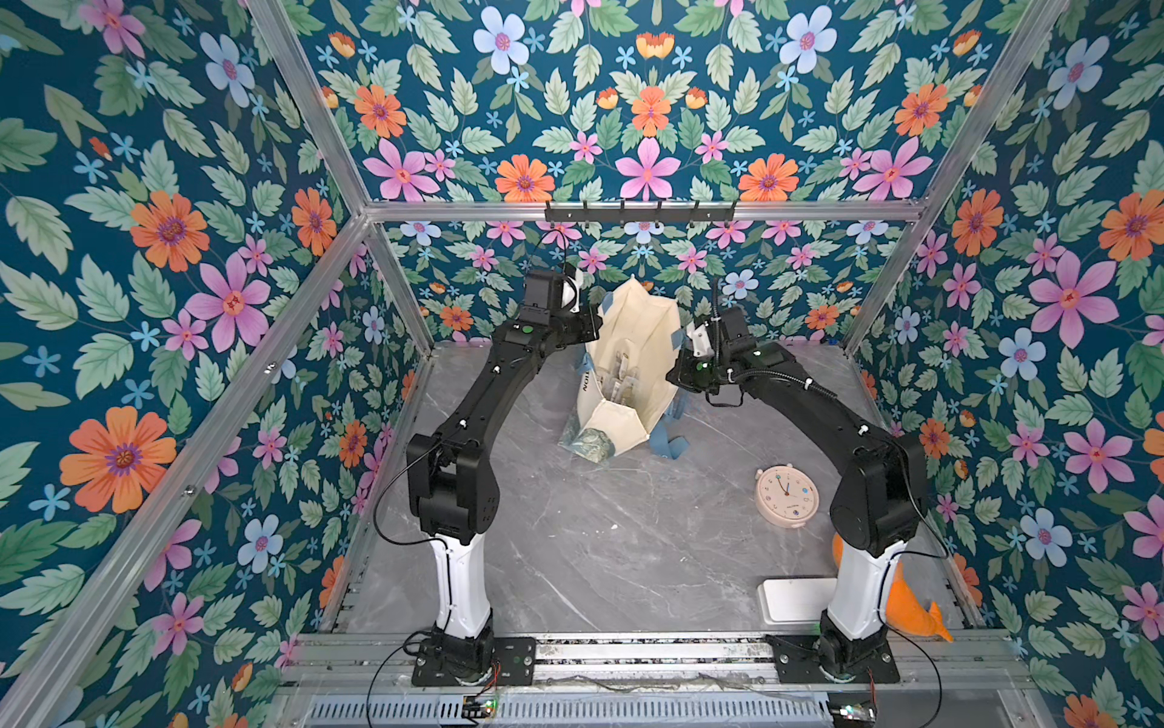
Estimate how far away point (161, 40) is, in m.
0.555
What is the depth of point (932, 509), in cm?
96.8
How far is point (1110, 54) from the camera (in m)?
0.609
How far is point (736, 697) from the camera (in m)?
0.728
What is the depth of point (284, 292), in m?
0.761
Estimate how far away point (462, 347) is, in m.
1.263
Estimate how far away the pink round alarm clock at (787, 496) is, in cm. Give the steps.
Opposite edges: (787, 465), (787, 526)
Real size ≈ 13.1 cm
Size in the image = 526 − 465 = 61 px
Focal length ≈ 440 px
Depth = focal length × real size / size in the image = 440 × 13.1 / 61 = 94.5 cm
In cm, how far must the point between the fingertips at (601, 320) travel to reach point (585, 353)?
9.6
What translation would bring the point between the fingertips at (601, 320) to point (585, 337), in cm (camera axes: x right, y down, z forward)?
-2.6, 4.3, -9.1
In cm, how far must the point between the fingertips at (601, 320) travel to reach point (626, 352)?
23.1
